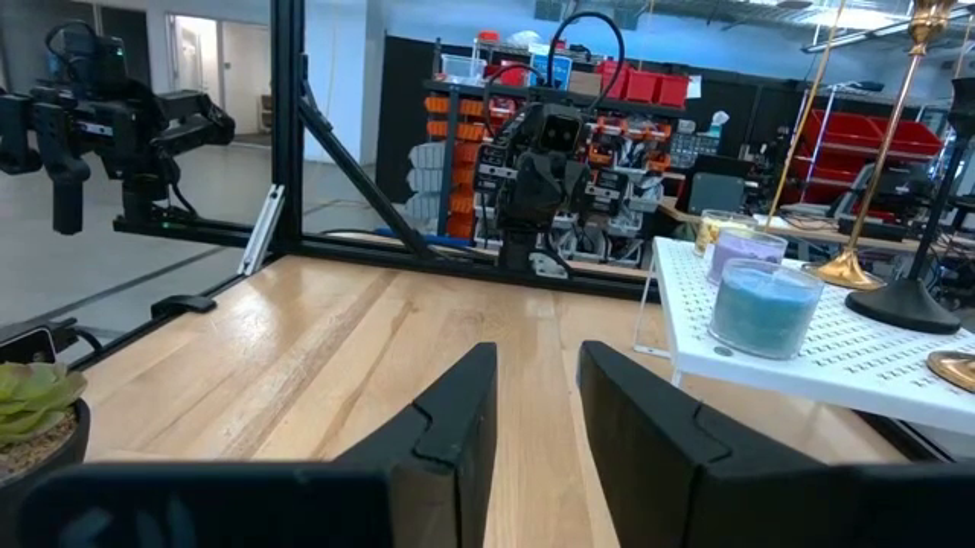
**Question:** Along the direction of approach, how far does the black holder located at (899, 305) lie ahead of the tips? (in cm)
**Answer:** 23.0 centimetres.

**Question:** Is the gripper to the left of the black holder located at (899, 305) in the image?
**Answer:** Yes.

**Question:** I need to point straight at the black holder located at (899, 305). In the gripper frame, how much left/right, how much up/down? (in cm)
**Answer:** 28.6 centimetres right, 8.8 centimetres down.

